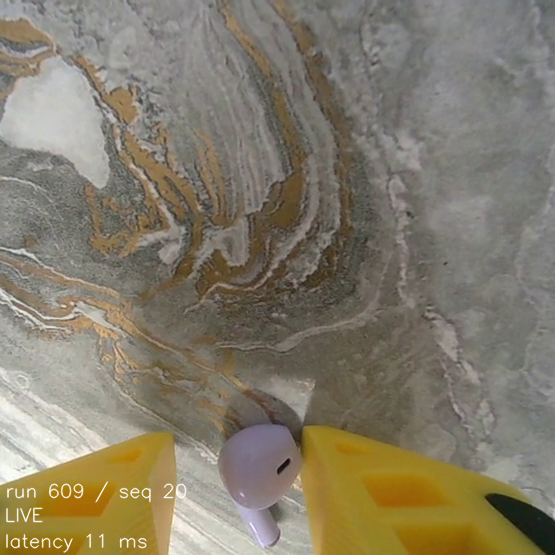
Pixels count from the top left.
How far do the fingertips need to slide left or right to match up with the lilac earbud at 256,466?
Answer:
Right 0.4 cm
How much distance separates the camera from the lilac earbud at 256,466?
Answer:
Roughly 8.6 cm
